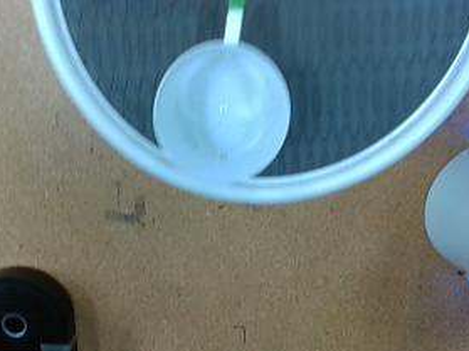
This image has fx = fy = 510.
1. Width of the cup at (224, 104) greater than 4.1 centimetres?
Yes
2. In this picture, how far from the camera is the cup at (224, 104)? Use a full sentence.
The cup at (224, 104) sits 0.338 metres from the camera.
